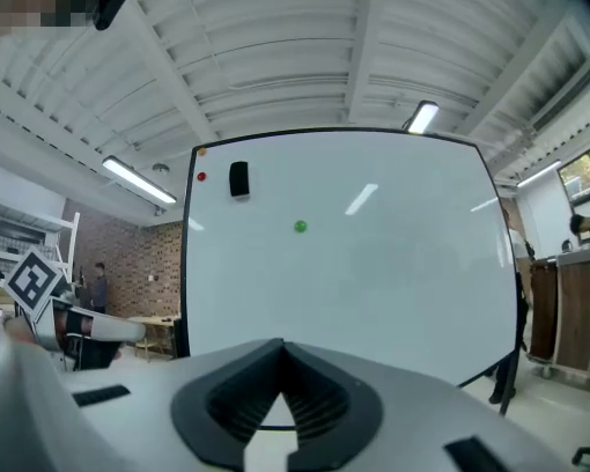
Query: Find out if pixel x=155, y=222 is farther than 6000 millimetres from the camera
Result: No
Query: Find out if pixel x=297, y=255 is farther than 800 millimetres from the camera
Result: No
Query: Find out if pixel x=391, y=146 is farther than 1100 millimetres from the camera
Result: No
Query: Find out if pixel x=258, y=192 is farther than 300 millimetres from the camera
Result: Yes
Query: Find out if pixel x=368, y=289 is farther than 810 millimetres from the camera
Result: No
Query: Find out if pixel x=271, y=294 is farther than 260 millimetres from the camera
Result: Yes
